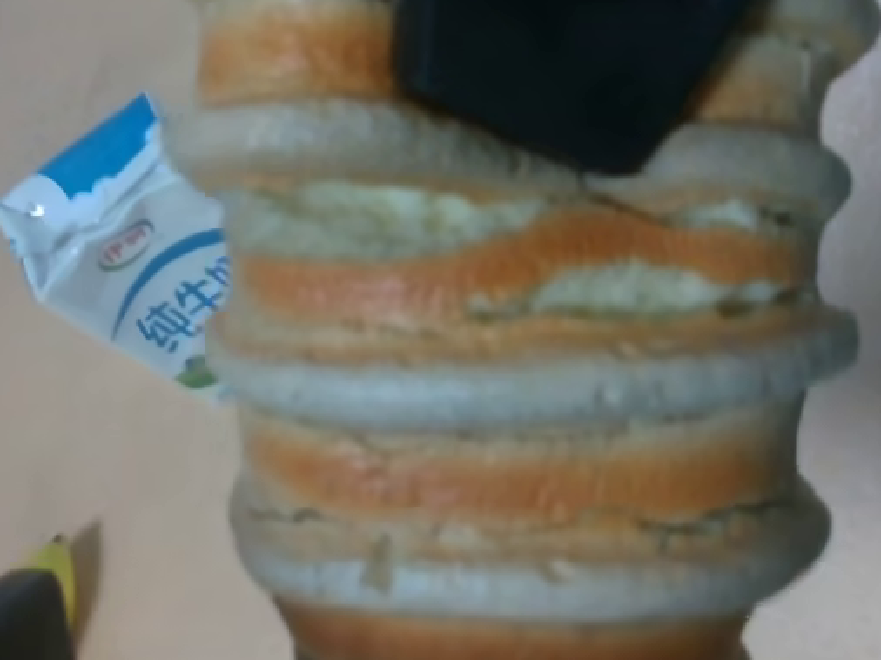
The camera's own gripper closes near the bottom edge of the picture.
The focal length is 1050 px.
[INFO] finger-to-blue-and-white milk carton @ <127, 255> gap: 0.259m
